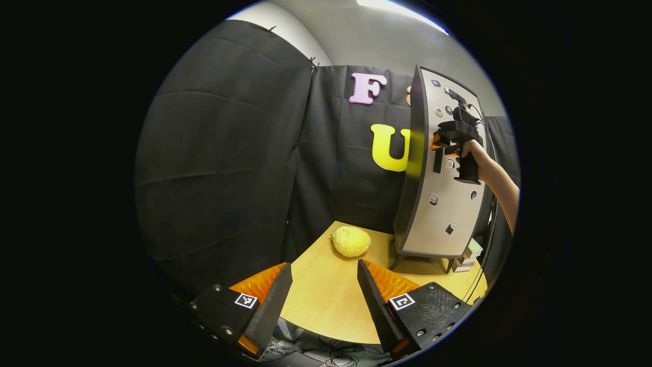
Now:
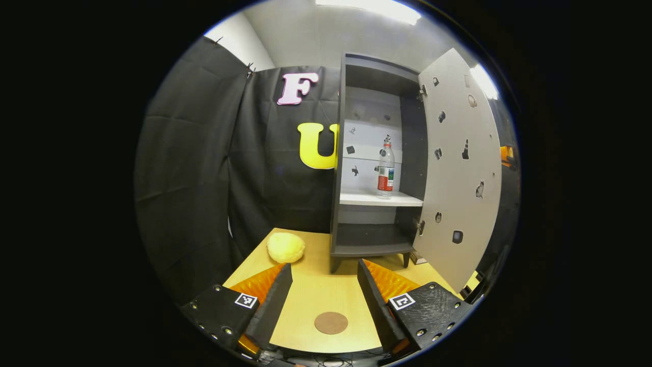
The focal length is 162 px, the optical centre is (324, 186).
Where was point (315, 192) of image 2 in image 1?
[382, 192]
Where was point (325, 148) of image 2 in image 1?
[396, 151]
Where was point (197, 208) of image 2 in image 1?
[259, 195]
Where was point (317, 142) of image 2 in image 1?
[388, 144]
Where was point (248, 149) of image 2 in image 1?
[320, 142]
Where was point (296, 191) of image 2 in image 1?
[364, 187]
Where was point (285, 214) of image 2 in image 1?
[348, 210]
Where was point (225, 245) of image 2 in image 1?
[280, 232]
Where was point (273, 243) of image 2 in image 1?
[342, 235]
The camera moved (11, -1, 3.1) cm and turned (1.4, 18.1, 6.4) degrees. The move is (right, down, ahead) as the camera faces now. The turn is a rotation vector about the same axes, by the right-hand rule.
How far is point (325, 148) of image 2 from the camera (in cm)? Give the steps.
In image 1: (396, 151)
Lens distortion: too large to triangulate
Estimated depth ≈ 99.3 cm
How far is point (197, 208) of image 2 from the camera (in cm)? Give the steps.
In image 1: (259, 195)
Lens distortion: too large to triangulate
Estimated depth ≈ 82.7 cm
